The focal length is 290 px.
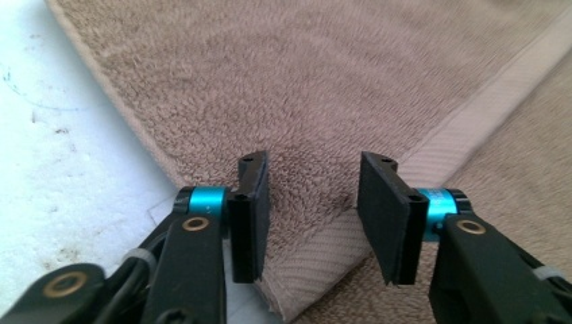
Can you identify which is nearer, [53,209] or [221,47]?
[53,209]

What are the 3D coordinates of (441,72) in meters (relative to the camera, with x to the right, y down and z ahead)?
(0.086, -0.049, 0.160)

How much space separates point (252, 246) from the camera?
2.75 inches

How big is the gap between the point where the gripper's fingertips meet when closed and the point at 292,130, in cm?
2.1

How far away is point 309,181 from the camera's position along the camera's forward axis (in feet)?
0.33

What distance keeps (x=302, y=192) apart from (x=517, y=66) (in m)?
0.16

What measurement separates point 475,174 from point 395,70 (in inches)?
2.57

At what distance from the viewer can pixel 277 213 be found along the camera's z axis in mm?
93

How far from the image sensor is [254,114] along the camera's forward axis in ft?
0.39

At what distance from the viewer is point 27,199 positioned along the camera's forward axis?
10.6cm

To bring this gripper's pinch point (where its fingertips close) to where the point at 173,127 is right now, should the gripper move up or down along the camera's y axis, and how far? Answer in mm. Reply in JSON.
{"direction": "up", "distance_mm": 20}

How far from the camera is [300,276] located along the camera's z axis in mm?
84

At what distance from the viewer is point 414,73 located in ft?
0.51

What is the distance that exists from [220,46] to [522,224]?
0.16 metres

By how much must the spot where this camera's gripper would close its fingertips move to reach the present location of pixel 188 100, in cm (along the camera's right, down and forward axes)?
(-4.9, -3.2, 0.4)

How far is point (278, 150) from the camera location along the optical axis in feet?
0.35

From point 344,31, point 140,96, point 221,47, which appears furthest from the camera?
point 344,31

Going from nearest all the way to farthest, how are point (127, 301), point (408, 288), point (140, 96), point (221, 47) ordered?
1. point (127, 301)
2. point (408, 288)
3. point (140, 96)
4. point (221, 47)

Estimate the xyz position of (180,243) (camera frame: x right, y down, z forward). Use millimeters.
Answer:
(-23, 17, 62)

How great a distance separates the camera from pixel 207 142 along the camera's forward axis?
0.342 ft

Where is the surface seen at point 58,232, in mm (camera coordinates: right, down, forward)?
(-79, 25, 101)

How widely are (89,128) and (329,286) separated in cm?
11.5

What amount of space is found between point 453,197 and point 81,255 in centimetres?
11.8

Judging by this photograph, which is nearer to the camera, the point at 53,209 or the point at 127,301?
the point at 127,301

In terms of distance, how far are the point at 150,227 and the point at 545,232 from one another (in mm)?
157

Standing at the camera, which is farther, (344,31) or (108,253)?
(344,31)

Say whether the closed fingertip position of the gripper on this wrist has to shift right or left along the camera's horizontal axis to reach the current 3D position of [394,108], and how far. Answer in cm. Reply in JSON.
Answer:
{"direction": "right", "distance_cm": 4.0}
